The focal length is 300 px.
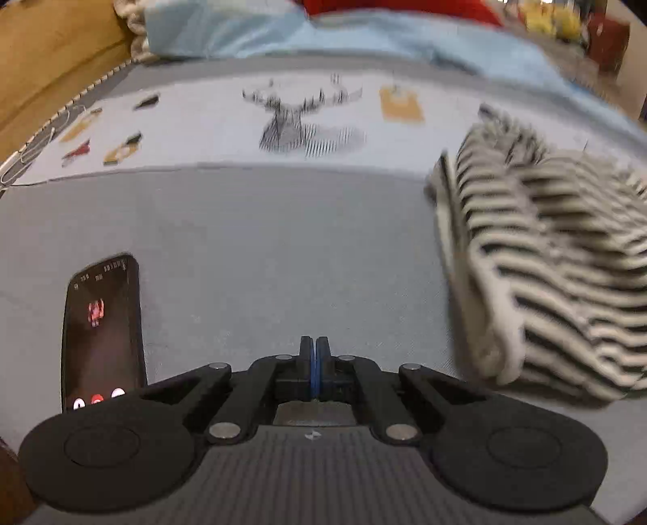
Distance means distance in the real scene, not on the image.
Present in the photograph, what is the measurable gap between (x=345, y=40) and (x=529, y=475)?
0.790 meters

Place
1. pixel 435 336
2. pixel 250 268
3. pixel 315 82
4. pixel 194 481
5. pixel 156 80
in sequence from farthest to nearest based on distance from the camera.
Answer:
1. pixel 156 80
2. pixel 315 82
3. pixel 250 268
4. pixel 435 336
5. pixel 194 481

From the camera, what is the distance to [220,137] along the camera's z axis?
0.330 meters

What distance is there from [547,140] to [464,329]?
42.5 centimetres

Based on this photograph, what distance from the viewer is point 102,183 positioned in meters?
0.295

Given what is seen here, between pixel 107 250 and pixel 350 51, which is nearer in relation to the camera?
pixel 107 250

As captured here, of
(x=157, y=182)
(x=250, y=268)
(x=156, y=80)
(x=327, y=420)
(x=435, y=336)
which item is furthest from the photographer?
(x=156, y=80)

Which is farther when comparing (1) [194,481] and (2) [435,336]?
(2) [435,336]

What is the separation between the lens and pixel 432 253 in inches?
8.75

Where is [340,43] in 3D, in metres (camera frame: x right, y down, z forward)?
(0.055, -0.538, 0.560)

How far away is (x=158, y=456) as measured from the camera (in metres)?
0.046

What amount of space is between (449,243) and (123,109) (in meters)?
0.611

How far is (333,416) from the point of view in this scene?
0.151m

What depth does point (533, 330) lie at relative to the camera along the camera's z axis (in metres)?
0.127

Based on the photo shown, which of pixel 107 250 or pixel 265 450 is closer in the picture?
pixel 265 450

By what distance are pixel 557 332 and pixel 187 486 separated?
0.175m

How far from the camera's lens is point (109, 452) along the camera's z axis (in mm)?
43

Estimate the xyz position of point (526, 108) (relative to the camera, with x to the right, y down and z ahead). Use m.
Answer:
(0.423, -0.327, 0.430)

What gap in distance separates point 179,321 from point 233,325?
41 millimetres

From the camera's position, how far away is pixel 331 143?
0.312 m

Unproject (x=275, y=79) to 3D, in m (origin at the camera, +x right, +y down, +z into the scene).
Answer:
(-0.074, -0.338, 0.451)

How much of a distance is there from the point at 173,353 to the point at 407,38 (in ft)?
2.509

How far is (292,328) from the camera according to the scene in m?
0.191
